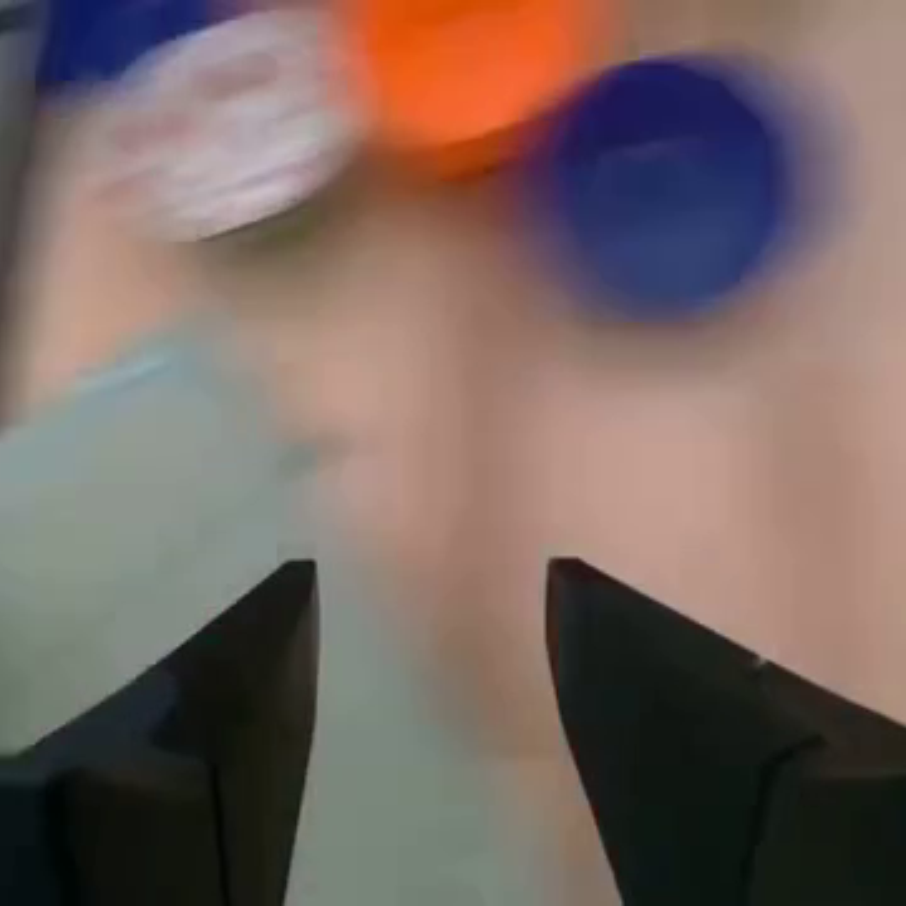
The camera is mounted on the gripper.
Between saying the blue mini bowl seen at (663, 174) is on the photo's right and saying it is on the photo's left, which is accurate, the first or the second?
the first
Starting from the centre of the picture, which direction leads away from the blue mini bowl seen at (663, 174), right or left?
left
